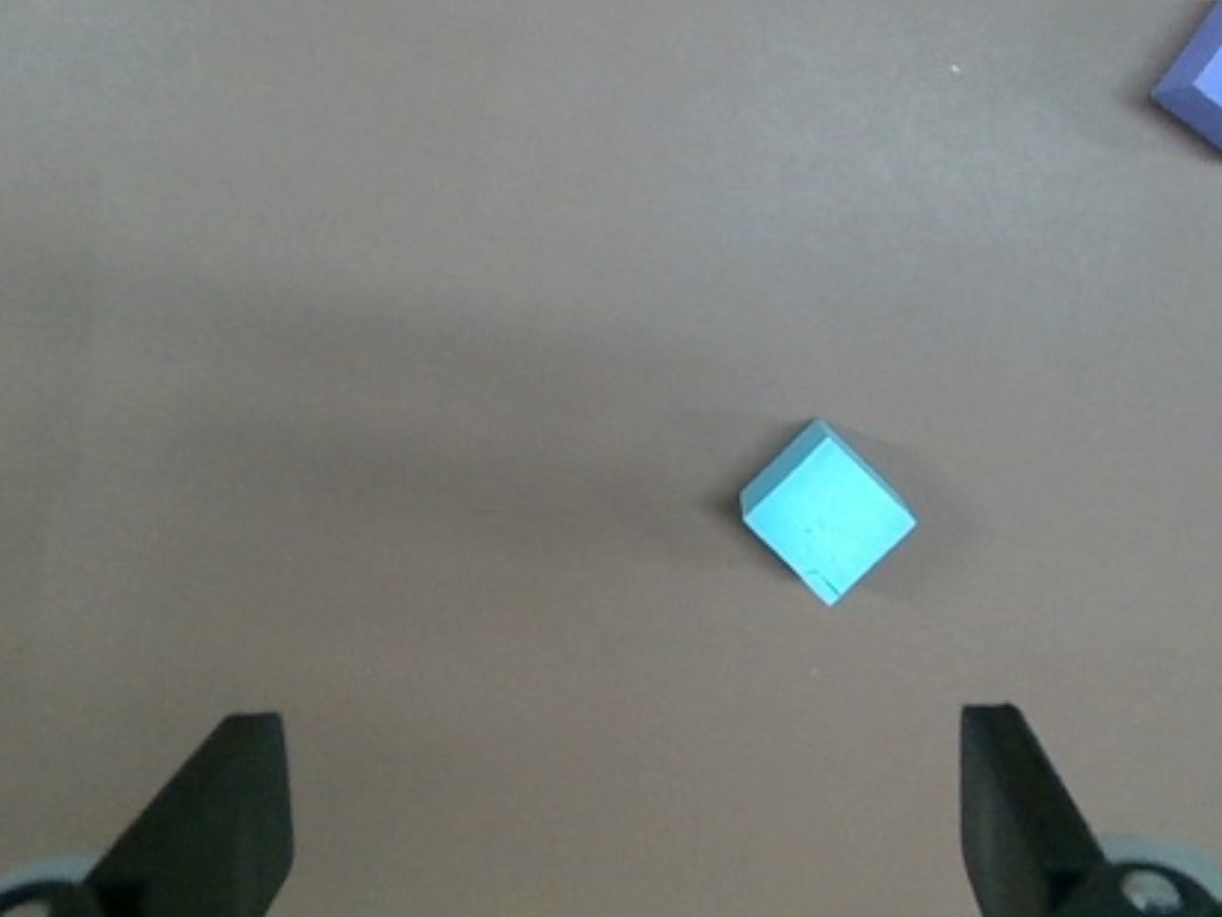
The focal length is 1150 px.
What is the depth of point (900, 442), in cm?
60.6
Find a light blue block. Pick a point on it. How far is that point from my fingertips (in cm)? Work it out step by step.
Where the fingertips would meet: pixel (626, 723), depth ≈ 16.4 cm
Light blue block: pixel (818, 507), depth ≈ 55.4 cm
Forward = object depth - fingertip depth = 55.4 - 16.4 = 39.0 cm
Right of the fingertips ≈ 6.7 cm
Down from the fingertips ≈ 3.7 cm
Straight-line distance = √(forward² + right² + down²) = √(39.0² + 6.7² + 3.7²) = 39.7 cm
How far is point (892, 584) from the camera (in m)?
0.612
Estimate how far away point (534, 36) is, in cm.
59.3
